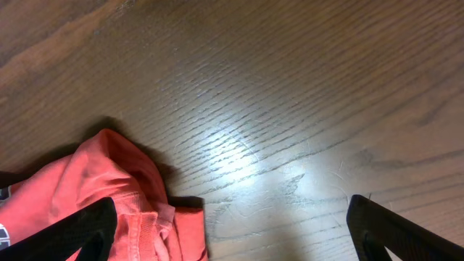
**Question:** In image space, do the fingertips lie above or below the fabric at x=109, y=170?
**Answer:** Below.

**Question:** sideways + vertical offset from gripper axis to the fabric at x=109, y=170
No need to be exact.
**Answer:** Left by 9 cm / down by 3 cm.

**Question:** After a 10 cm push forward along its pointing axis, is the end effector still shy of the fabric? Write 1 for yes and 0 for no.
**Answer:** 0

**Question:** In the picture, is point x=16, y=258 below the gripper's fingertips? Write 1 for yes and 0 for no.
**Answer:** 1.

